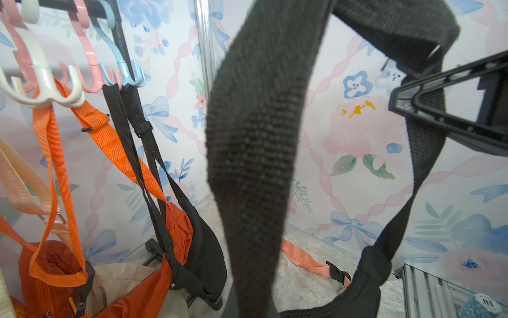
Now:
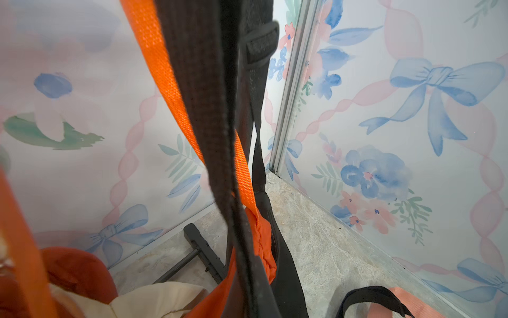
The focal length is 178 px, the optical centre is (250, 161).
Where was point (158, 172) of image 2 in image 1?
[119, 204]
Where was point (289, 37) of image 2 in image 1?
[202, 101]
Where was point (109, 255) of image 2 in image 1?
hidden
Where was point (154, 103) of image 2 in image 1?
hidden
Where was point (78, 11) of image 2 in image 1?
[64, 123]
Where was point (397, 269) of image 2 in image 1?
[301, 233]
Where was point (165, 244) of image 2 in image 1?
[131, 258]
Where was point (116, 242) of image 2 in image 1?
[92, 262]
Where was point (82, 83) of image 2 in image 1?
[66, 157]
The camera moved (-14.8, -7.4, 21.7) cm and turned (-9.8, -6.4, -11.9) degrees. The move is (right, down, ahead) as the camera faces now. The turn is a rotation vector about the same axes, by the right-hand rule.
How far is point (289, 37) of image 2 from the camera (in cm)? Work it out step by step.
Same point in image 1: (202, 101)
Lens distortion: small, but non-square pixels can throw off triangulation
Depth by eye ≈ 44.2 cm
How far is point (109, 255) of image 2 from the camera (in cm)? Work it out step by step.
Same point in image 1: hidden, so can't triangulate
Depth by eye ≈ 36.5 cm
